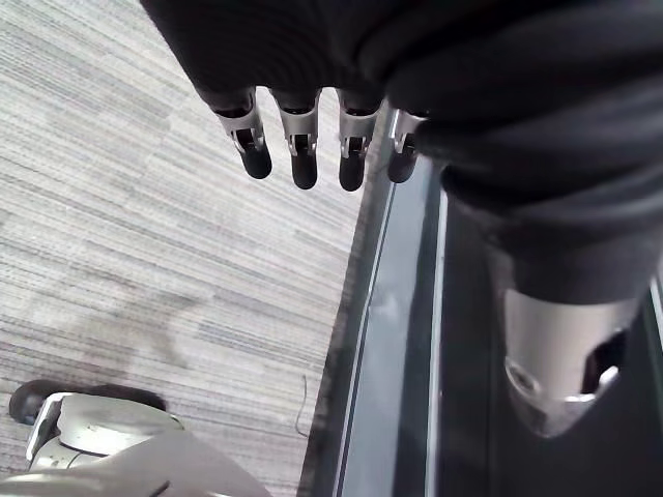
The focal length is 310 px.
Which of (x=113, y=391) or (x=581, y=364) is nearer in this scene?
(x=581, y=364)

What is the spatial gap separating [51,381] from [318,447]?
44.1 cm

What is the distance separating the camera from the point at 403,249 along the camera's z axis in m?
0.651

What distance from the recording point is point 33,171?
0.494 metres

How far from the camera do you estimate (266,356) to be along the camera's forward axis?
59.5 cm

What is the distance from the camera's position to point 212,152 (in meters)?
0.646

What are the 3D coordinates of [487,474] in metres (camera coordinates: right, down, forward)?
(0.284, 0.421, 0.611)

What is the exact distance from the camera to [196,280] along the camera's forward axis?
569mm

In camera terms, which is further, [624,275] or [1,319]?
[1,319]

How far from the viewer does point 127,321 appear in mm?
505

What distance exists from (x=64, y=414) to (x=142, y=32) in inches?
27.54

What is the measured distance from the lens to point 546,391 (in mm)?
86

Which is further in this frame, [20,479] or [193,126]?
[193,126]

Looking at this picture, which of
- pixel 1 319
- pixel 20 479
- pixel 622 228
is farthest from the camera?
pixel 1 319

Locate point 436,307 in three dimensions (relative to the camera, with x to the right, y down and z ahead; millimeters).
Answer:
(198, 102, 650)

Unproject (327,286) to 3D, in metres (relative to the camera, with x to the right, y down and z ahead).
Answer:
(-0.028, 0.063, 0.698)

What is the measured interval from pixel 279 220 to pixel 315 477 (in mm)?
505

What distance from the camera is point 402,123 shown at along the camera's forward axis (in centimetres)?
11.8

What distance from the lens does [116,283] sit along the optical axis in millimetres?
510

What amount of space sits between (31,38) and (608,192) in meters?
0.845

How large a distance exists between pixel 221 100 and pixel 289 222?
60.1 cm

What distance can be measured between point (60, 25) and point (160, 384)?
2.198 feet

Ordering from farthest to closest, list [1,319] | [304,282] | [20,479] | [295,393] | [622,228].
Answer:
[304,282]
[295,393]
[1,319]
[20,479]
[622,228]
